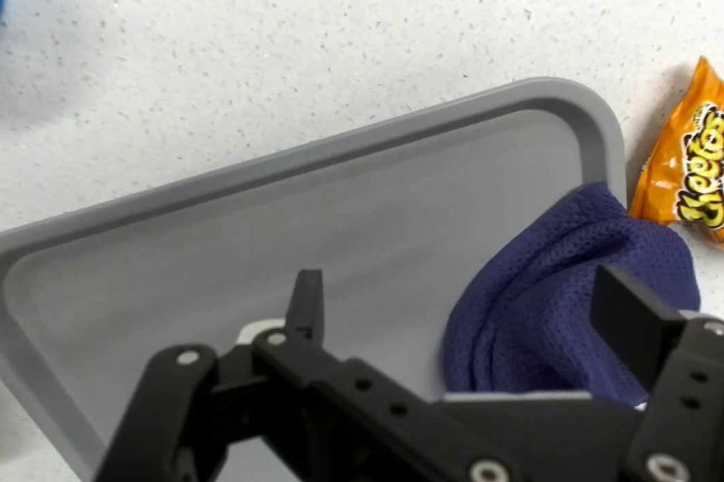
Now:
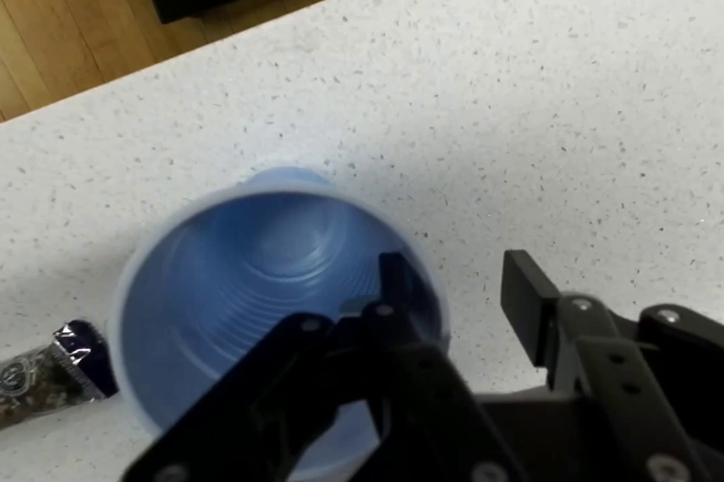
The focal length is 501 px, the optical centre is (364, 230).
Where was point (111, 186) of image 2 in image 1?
out of view
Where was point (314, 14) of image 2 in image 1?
out of view
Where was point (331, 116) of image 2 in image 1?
out of view
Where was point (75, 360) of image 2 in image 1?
out of view
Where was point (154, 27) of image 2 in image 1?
out of view
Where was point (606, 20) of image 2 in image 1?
out of view
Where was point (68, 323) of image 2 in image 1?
out of view
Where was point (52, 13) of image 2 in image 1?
out of view
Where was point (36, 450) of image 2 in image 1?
out of view
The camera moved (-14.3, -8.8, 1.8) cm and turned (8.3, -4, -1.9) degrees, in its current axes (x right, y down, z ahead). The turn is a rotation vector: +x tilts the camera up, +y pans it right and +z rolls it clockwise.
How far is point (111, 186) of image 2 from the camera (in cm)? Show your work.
In image 1: out of view, so can't triangulate
Depth: about 24.6 cm
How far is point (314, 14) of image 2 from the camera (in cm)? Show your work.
In image 1: out of view, so can't triangulate
Depth: about 22.5 cm
